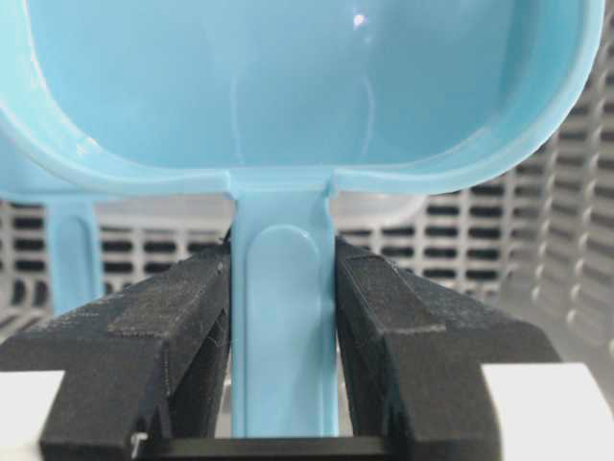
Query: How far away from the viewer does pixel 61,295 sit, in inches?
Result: Depth: 12.8 in.
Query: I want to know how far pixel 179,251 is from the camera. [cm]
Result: The depth is 37.6 cm.
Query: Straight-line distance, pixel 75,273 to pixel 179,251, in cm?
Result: It's about 6.9 cm.
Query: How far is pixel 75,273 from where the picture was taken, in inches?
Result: 12.8 in, roughly.
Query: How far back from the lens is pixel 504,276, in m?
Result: It's 0.416 m away.
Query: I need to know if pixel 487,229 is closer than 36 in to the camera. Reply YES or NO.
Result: YES.
